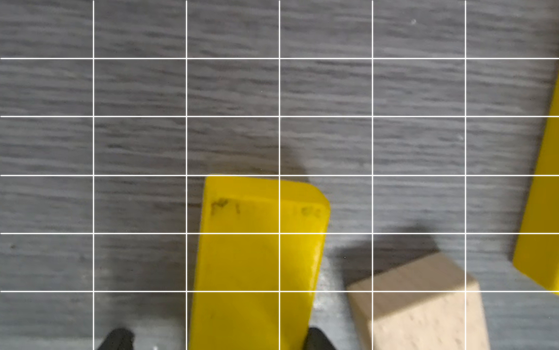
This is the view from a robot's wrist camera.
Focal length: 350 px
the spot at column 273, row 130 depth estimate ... 86 millimetres
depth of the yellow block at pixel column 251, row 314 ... 79 millimetres
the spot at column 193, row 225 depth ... 88 millimetres
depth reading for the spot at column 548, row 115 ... 100 millimetres
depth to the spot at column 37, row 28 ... 66 millimetres
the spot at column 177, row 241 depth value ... 88 millimetres
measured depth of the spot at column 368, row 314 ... 93 millimetres
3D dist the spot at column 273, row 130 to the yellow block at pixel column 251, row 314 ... 40 millimetres
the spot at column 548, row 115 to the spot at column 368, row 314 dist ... 64 millimetres
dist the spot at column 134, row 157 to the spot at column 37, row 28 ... 34 millimetres
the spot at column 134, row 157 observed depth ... 79 millimetres
